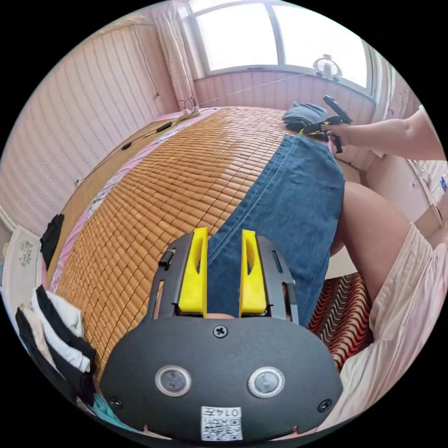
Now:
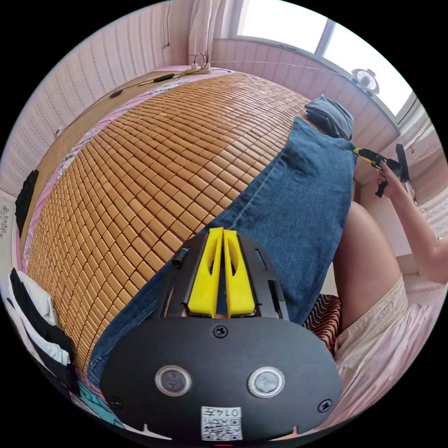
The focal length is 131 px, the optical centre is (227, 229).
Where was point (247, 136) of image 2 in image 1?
[238, 159]
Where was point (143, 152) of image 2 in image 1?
[163, 188]
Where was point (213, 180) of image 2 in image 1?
[218, 196]
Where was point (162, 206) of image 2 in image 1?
[183, 221]
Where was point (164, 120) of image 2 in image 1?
[175, 162]
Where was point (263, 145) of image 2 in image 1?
[252, 162]
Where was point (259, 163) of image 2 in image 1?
[251, 175]
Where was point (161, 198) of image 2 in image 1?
[182, 216]
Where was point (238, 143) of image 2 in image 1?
[232, 166]
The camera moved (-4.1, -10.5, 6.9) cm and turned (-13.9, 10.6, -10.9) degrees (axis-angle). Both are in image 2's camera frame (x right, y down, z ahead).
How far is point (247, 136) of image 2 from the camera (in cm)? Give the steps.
In image 1: (238, 159)
Lens distortion: too large to triangulate
Depth by eye ~ 40.5 cm
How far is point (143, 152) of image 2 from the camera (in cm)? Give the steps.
In image 1: (163, 188)
Lens distortion: too large to triangulate
Depth by eye ~ 35.9 cm
